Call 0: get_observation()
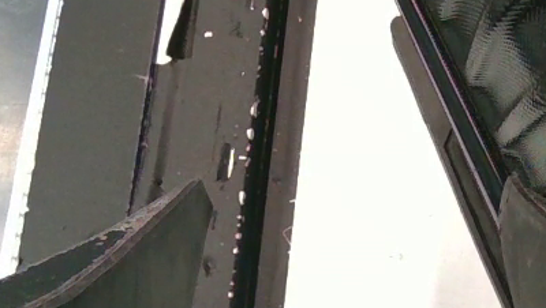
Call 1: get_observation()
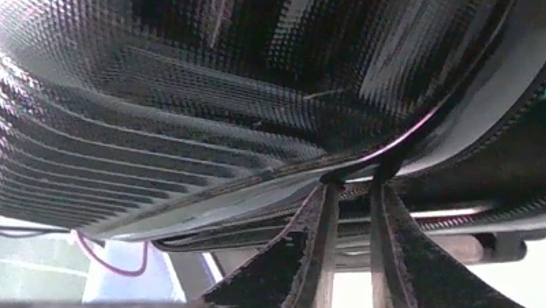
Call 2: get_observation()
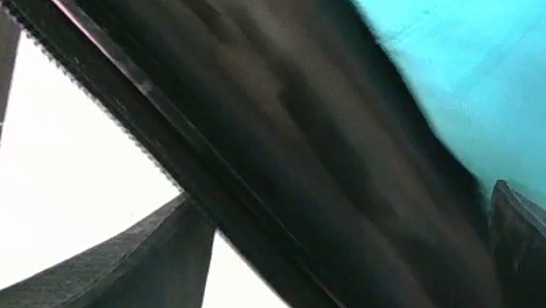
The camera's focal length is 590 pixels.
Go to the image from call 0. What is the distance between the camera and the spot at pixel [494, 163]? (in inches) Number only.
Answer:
6.3
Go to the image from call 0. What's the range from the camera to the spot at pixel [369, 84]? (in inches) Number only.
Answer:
12.0
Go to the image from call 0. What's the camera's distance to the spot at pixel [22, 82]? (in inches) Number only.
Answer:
13.7
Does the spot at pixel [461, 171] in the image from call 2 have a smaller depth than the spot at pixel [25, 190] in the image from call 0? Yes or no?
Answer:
yes
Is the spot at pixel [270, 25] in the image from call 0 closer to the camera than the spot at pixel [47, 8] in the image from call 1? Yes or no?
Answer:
no
